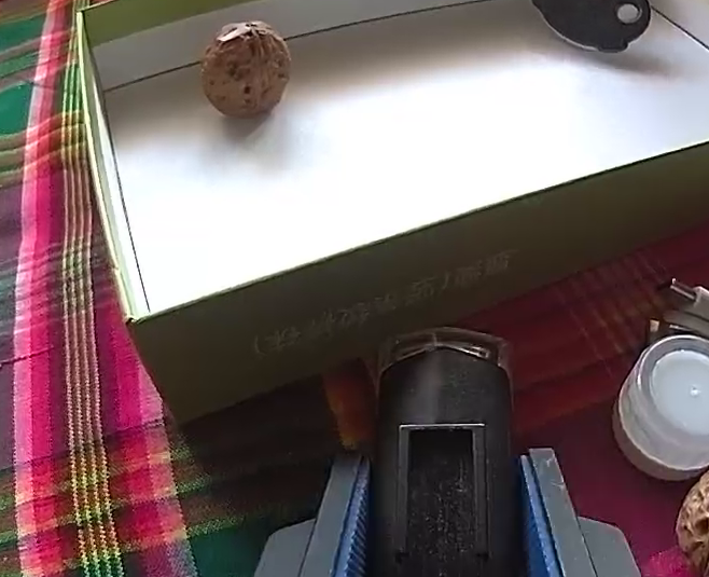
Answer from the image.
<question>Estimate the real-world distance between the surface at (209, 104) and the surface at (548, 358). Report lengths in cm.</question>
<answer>14.0</answer>
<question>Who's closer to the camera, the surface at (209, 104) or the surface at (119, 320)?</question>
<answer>surface at (119, 320)</answer>
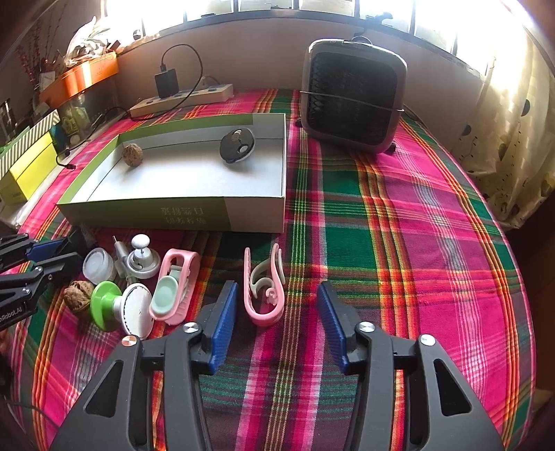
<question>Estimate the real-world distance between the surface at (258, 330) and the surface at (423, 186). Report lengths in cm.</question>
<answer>22.6</answer>
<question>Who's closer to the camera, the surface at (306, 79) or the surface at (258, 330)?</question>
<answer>surface at (258, 330)</answer>
